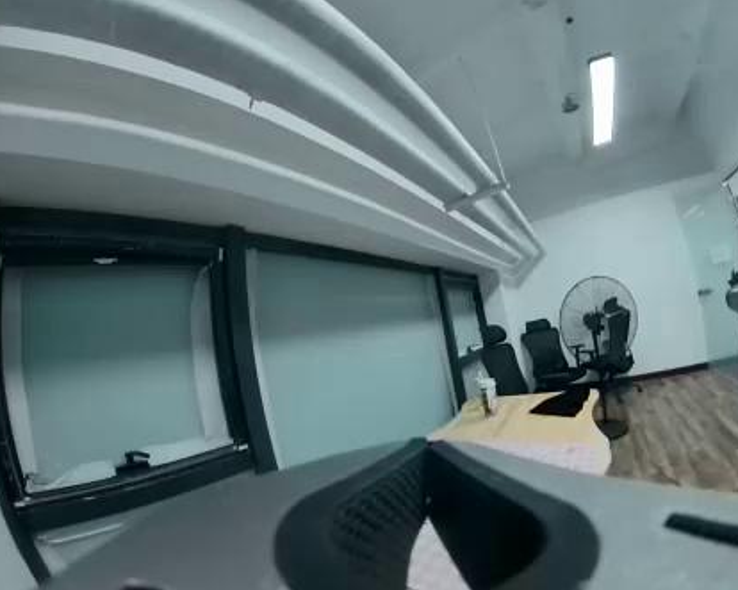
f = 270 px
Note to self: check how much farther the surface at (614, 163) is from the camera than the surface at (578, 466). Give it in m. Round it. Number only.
2.0

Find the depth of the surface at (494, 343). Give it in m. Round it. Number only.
2.0

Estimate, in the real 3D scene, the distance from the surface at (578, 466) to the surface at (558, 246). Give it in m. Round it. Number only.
3.4

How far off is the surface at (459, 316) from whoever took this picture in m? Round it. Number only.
2.5

